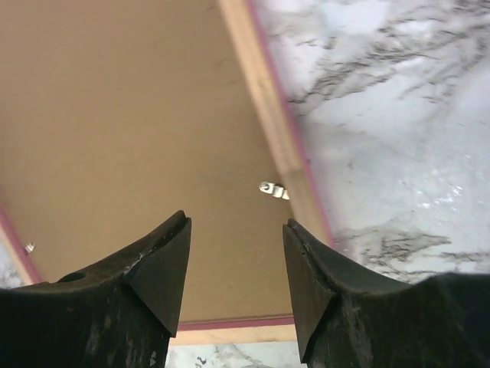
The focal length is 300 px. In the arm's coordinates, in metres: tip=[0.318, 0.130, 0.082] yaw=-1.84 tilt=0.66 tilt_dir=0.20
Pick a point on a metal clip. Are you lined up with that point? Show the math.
Metal clip: at (274, 189)
Going straight down, the gripper lands at: (273, 185)
Error right in the image ≈ 0.001 m
Error up in the image ≈ -0.003 m
Image right, in the arm's axes = (cos(yaw), sin(yaw)) = (cos(-1.84), sin(-1.84)) = (-0.266, -0.964)
Image up, in the arm's axes = (-sin(yaw), cos(yaw)) = (0.964, -0.266)
Move = error right × image right + error up × image up = 0.001 × (-0.266, -0.964) + (-0.003) × (0.964, -0.266) = (-0.003, 0.000) m
Goal = tip + move = (0.318, 0.130) + (-0.003, 0.000) = (0.315, 0.130) m
Length of the move = √((-0.003)² + 0.000²) = 0.003 m
Lined up (within 0.02 m)? 0.003 < 0.02, so yes
